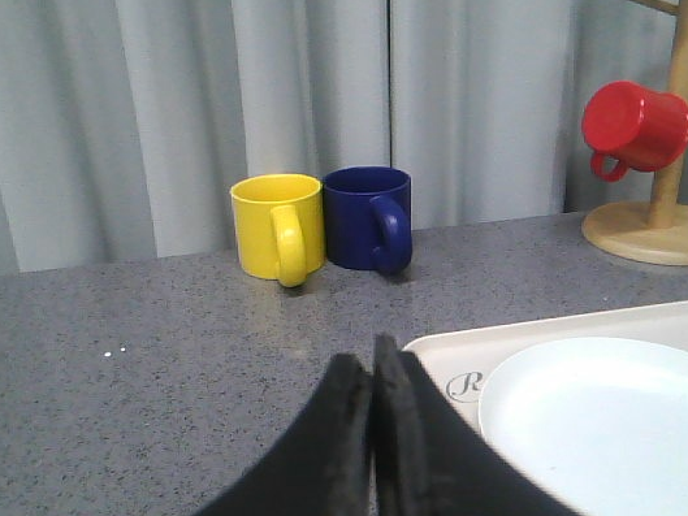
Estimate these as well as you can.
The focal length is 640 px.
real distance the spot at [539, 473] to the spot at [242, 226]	0.36 m
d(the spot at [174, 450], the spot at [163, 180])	0.33 m
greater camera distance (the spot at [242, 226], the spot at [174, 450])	The spot at [242, 226]
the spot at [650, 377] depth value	0.43 m
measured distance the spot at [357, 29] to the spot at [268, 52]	0.09 m
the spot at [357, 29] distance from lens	0.61 m
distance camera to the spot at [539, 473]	0.37 m
